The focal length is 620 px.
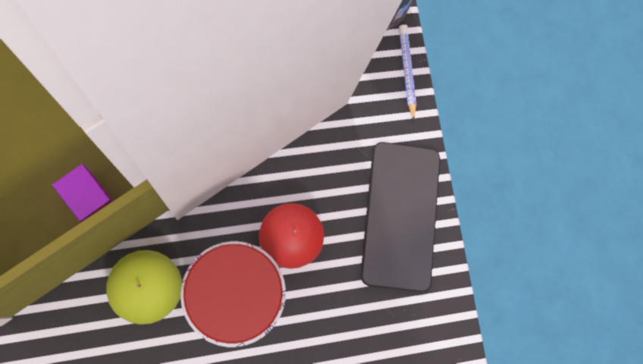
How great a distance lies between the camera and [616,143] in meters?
1.50

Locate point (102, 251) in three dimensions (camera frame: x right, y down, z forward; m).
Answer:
(-0.212, 0.067, 0.604)

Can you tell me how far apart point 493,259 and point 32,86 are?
41.88 inches

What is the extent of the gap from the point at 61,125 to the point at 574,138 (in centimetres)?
122.1

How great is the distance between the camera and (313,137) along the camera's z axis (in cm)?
67.7

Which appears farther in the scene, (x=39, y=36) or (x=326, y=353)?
(x=326, y=353)

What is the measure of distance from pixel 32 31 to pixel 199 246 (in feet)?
1.44

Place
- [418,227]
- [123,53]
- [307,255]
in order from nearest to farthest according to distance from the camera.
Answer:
[123,53] → [307,255] → [418,227]

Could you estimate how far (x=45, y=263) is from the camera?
50.5 cm

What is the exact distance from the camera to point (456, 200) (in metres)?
1.42

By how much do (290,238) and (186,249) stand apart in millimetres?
118

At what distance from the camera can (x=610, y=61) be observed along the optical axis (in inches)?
60.77

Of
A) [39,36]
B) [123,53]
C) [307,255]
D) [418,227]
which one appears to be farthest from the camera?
[418,227]

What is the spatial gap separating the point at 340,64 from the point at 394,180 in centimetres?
19.9

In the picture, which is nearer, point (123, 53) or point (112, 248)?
point (123, 53)

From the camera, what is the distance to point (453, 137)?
4.762 feet

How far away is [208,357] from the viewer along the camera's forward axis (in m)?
0.62

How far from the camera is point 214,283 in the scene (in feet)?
1.66

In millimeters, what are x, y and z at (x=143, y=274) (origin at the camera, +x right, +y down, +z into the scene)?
(-161, 84, 566)

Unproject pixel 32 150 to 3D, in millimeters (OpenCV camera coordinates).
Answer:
(-291, -32, 627)

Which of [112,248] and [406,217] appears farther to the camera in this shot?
[406,217]

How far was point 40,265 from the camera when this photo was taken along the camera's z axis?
0.50m

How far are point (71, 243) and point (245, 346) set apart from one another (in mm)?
210
